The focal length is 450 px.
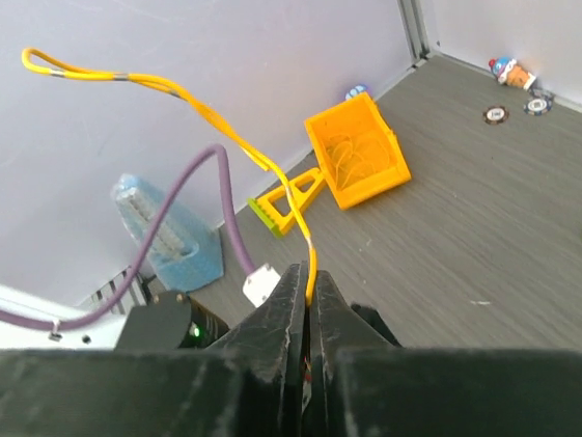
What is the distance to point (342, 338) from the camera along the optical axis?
0.084m

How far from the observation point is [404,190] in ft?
2.306

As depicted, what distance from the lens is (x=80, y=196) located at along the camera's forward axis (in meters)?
0.752

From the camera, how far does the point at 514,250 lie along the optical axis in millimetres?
567

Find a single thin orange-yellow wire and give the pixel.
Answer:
(186,97)

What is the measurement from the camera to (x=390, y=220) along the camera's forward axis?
0.679 m

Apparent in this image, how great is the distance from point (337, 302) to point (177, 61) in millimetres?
687

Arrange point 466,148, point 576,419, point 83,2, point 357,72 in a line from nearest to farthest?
point 576,419 < point 83,2 < point 466,148 < point 357,72

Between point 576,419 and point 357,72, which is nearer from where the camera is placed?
point 576,419

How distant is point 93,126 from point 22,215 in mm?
182

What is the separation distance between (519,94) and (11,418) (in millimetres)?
822

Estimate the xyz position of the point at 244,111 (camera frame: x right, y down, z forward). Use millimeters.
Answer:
(-83, -192, 815)

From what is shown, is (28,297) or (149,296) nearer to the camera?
(28,297)

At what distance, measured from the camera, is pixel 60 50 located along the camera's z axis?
2.061 feet

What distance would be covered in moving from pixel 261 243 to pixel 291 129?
10.02 inches

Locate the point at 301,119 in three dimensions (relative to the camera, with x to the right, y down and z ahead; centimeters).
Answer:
(2.2, -19.4, 88.8)

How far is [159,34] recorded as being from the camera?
2.228ft

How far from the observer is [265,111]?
0.836m
